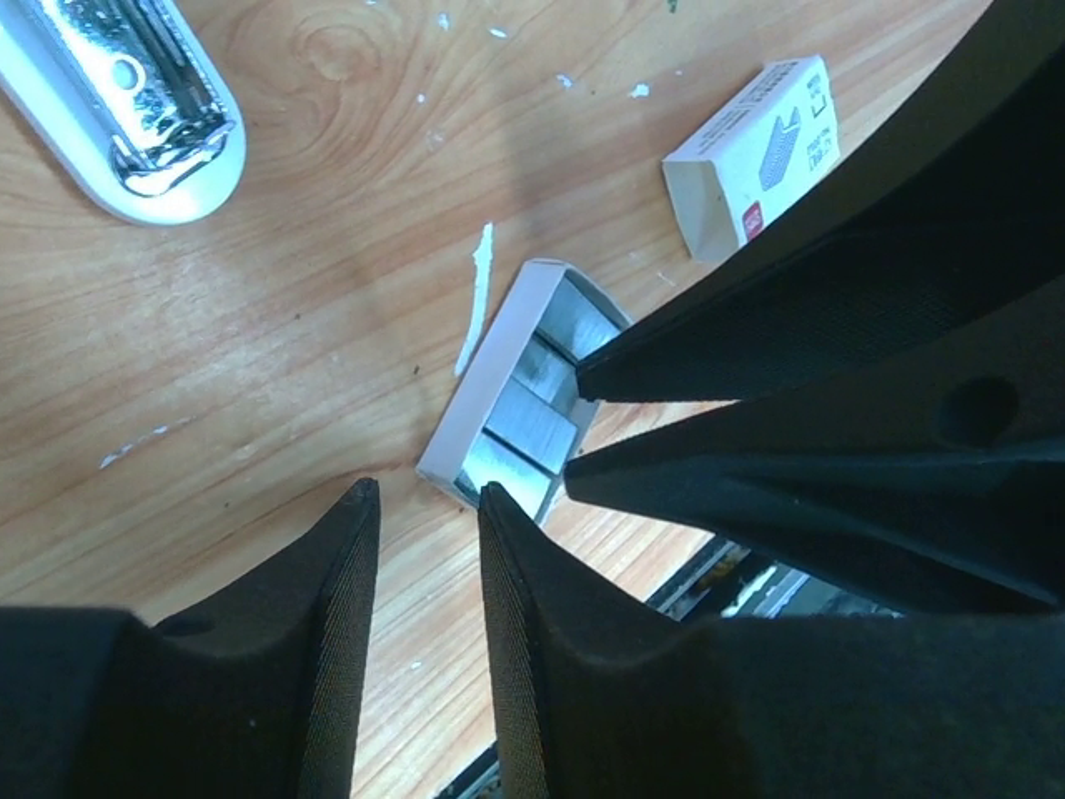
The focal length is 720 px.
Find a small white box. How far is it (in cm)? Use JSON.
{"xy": [756, 157], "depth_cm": 18.3}
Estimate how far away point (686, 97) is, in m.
0.19
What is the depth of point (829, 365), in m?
0.14
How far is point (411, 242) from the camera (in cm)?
14.9
